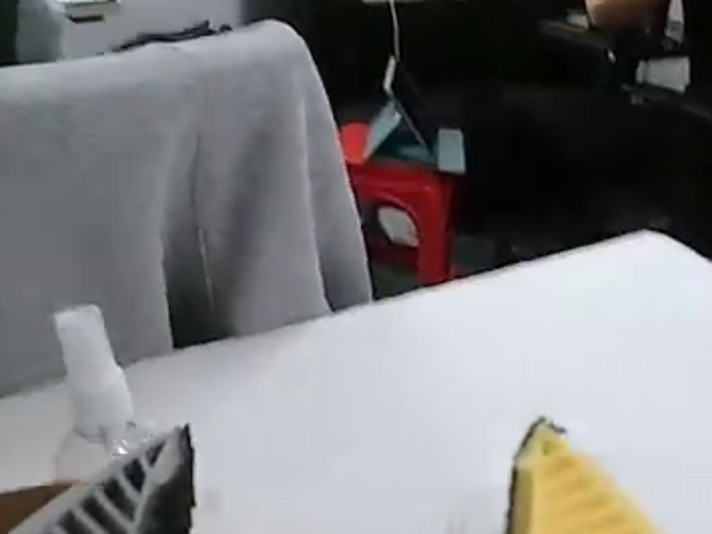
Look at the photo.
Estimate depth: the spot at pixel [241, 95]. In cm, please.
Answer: 60 centimetres
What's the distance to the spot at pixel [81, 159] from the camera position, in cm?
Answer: 54 centimetres
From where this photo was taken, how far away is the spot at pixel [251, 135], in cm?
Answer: 62 centimetres
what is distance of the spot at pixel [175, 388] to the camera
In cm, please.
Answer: 61 centimetres
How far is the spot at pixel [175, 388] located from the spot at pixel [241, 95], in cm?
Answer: 20 centimetres
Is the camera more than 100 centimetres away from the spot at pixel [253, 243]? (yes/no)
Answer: no
